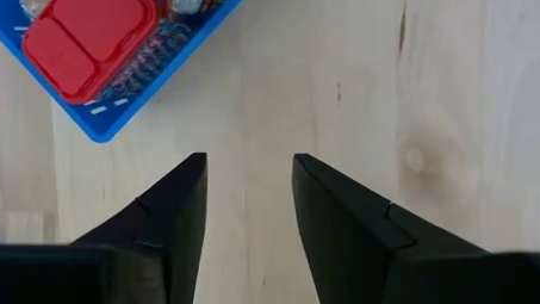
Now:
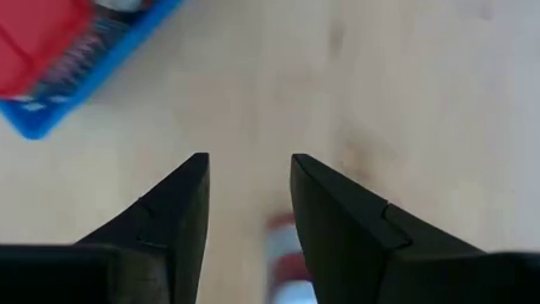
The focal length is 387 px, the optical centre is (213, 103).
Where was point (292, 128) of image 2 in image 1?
[358, 129]
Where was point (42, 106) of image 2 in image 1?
[110, 110]
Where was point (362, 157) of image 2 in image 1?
[436, 161]
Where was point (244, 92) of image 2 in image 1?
[307, 93]
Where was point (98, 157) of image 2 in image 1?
[158, 160]
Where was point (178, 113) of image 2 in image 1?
[238, 115]
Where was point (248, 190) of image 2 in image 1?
hidden
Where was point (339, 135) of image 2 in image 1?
[409, 137]
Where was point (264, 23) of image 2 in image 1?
[327, 21]
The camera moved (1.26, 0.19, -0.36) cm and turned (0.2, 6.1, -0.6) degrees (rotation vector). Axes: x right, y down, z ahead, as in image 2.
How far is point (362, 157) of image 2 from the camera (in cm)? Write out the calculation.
Same point in image 1: (436, 161)
Lens distortion: small
With the camera's turn undone = (436, 161) rotated by (-0.2, -6.1, 0.6) degrees = (384, 161)
Shift in x = 384 - 362 = 22 px
Pixels from centre = 384 - 213 = 171 px
Depth = (focal length * move right - pixels from centre * move ahead) / shift = (387 * 1.26 - 171 * (-0.36)) / 22 = (487.62 - (-61.56)) / 22 = 549.18 / 22 = 25.0 cm
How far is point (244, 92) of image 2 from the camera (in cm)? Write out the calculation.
Same point in image 1: (307, 93)
Lens distortion: small
With the camera's turn undone = (307, 93) rotated by (-0.2, -6.1, 0.6) degrees = (264, 95)
Shift in x = 264 - 244 = 20 px
Pixels from centre = 264 - 213 = 51 px
Depth = (focal length * move right - pixels from centre * move ahead) / shift = (387 * 1.26 - 51 * (-0.36)) / 20 = (487.62 - (-18.36)) / 20 = 505.98 / 20 = 25.3 cm
